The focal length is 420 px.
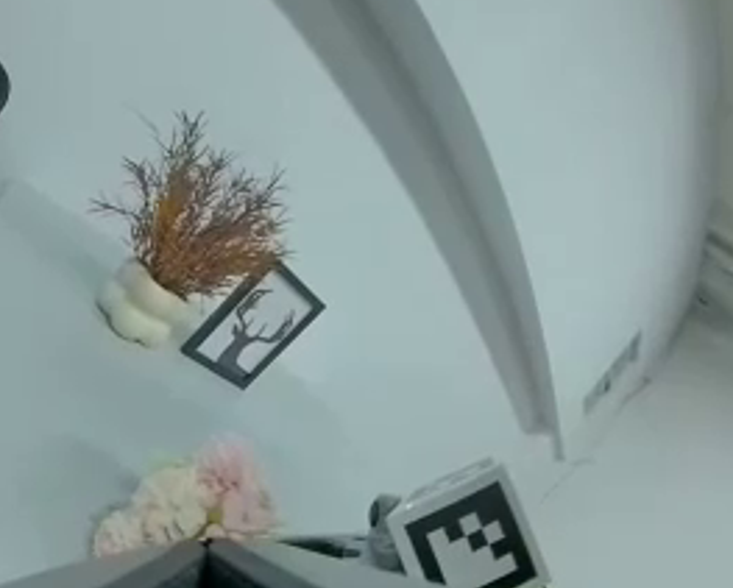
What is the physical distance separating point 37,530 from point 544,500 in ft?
10.764

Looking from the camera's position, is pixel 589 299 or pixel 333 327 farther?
pixel 589 299

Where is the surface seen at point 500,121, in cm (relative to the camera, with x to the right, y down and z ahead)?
(32.4, -39.8, 101.1)

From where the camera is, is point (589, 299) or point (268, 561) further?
point (589, 299)

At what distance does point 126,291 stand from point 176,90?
1.472 ft

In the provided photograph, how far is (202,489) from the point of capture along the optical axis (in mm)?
205

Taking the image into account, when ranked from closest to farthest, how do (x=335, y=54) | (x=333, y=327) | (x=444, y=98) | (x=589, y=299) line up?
1. (x=335, y=54)
2. (x=444, y=98)
3. (x=333, y=327)
4. (x=589, y=299)

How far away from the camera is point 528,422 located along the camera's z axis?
2495mm

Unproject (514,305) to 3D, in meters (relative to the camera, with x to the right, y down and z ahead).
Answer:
(0.550, 0.035, 1.640)

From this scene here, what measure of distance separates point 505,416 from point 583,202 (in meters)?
1.243

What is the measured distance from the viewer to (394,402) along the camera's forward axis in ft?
5.108

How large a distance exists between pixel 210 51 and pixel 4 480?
781 mm

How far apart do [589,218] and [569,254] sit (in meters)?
0.138

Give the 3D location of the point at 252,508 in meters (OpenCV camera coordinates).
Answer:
(-0.064, 0.133, 0.232)

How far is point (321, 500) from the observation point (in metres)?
0.567

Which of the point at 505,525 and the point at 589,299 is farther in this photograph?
the point at 589,299

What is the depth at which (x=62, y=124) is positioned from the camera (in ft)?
1.880

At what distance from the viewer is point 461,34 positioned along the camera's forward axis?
0.844 meters

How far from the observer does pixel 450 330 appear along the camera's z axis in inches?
60.88

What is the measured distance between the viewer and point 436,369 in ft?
5.303

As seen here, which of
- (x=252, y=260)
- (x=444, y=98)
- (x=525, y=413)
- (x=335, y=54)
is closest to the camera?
(x=252, y=260)

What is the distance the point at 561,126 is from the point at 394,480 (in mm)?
1539

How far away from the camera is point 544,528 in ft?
8.856
